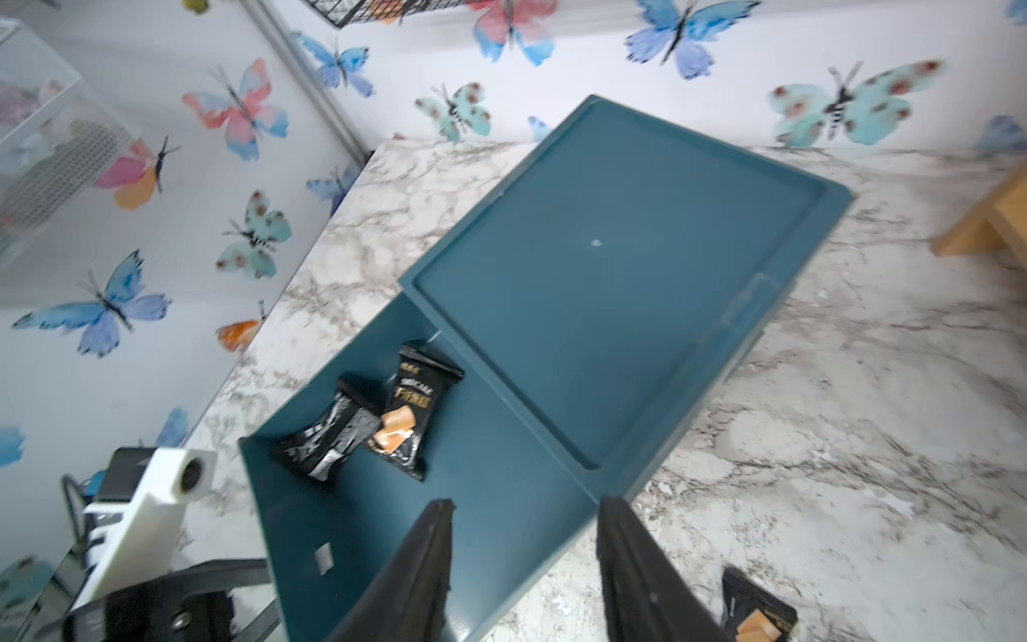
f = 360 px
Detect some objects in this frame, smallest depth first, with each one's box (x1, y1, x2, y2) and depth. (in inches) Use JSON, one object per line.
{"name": "teal plastic box", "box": [241, 97, 852, 642], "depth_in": 8.0}
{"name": "teal box lid", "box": [400, 96, 852, 499], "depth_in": 8.2}
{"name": "black snack packet", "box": [272, 379, 381, 484], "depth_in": 10.3}
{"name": "black snack packet", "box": [367, 345, 464, 481], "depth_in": 10.7}
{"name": "black snack packet", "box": [721, 566, 798, 642], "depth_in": 11.2}

